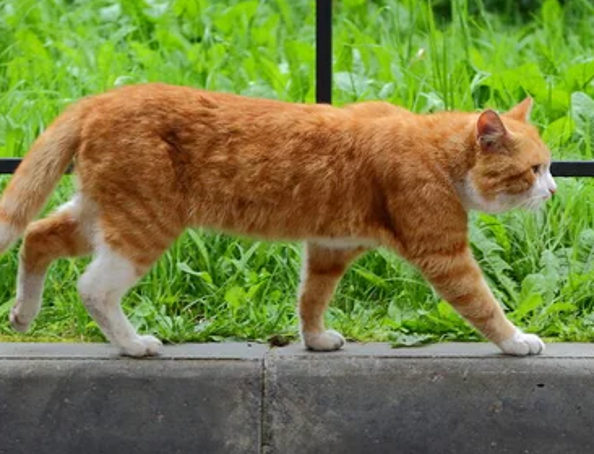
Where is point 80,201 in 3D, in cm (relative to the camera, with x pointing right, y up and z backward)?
(-54, 6, -390)

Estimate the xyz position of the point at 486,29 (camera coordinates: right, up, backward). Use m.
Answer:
(0.78, 0.82, -6.41)

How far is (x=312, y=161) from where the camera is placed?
384 cm

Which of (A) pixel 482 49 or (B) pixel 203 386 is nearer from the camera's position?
(B) pixel 203 386

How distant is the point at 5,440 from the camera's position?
3652mm

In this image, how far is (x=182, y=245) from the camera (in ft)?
14.9

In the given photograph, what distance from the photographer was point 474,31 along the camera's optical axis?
655 centimetres

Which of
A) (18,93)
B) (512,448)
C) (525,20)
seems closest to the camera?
(512,448)

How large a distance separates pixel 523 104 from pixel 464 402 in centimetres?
89

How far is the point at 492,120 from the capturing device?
3846 millimetres

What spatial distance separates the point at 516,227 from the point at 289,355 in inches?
43.5

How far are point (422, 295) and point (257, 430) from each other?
87cm

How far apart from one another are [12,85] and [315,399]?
2.36 meters

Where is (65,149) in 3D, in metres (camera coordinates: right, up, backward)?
(-0.57, 0.19, -3.86)

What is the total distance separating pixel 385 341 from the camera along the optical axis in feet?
13.2

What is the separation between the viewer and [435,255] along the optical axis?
3.82 meters

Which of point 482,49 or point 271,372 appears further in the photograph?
point 482,49

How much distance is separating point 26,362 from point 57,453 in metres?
0.23

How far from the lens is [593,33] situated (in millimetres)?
6553

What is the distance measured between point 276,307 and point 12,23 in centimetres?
243

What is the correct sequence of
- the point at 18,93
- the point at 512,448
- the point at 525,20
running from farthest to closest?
1. the point at 525,20
2. the point at 18,93
3. the point at 512,448

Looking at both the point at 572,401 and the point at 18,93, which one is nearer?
the point at 572,401

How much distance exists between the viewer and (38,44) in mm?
5905
